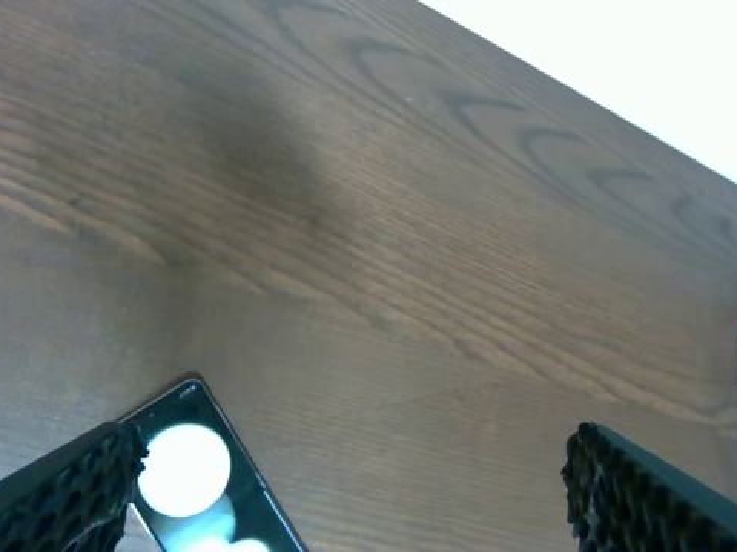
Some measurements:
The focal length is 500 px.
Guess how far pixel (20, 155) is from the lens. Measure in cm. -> 32.1
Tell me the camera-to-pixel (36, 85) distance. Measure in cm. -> 33.6
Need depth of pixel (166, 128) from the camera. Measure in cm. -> 36.9
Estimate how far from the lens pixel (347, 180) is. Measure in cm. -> 42.7
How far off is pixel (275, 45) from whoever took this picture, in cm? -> 42.9
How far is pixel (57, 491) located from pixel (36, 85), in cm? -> 36.2
